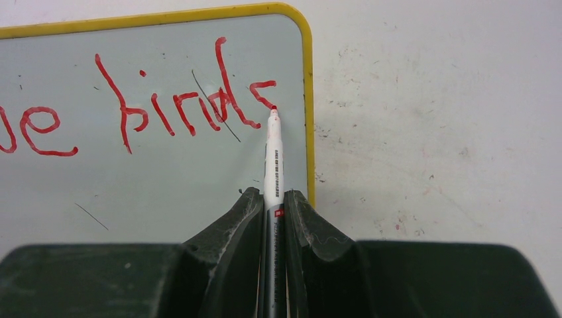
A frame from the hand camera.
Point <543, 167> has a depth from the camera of 0.32 meters.
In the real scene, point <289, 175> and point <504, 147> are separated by 0.29 meters, point to point.
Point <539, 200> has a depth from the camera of 0.30 meters.
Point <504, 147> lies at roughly 0.33 meters from the camera.
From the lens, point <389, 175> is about 0.32 meters away.
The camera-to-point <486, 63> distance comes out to 0.39 meters.
